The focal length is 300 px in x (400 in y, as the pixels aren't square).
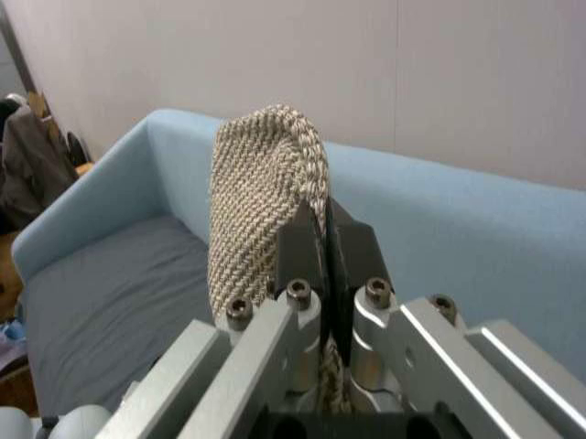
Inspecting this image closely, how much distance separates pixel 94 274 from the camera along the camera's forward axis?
1110mm

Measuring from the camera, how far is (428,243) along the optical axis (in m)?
0.544

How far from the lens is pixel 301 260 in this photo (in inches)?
4.09

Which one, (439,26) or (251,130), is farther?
(439,26)

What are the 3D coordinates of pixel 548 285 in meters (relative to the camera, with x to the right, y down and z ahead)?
(0.375, 0.072, 0.425)

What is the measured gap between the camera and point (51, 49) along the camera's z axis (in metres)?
2.329

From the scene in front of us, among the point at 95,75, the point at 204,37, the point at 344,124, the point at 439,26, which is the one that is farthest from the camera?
the point at 95,75

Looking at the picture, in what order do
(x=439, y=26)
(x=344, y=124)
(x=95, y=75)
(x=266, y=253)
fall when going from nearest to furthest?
(x=266, y=253)
(x=439, y=26)
(x=344, y=124)
(x=95, y=75)

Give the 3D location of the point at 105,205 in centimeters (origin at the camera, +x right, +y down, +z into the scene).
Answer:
(-81.2, -4.9, 130.4)

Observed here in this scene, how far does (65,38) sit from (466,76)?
2.564 metres

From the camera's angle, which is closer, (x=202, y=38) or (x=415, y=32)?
(x=415, y=32)

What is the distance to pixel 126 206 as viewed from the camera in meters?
1.349

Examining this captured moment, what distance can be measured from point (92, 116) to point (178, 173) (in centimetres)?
157.4

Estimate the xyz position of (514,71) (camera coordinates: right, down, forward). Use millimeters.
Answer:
(378, -187, 493)

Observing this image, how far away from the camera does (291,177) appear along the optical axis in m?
0.155

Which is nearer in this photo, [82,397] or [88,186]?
[82,397]

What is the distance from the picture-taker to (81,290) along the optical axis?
105.2cm

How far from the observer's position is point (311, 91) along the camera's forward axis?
808 mm

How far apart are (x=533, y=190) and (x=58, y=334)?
1225 millimetres

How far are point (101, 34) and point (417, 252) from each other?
1.942 metres

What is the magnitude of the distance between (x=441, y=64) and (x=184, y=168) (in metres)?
0.964

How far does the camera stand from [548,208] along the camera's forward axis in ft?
1.444

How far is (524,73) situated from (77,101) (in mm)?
2980
